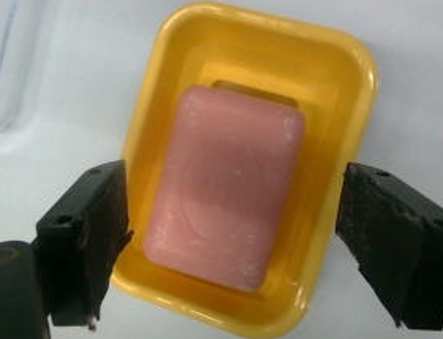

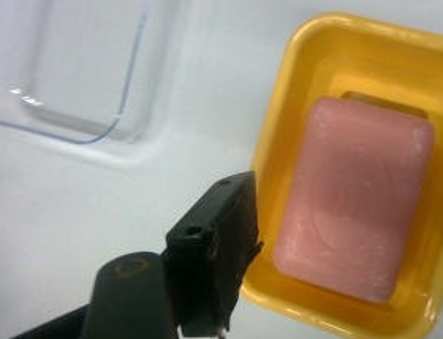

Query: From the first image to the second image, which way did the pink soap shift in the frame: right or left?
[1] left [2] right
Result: 2
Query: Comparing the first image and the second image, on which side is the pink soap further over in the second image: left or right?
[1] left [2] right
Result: 2
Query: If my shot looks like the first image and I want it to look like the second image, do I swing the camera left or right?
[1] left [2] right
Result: 1
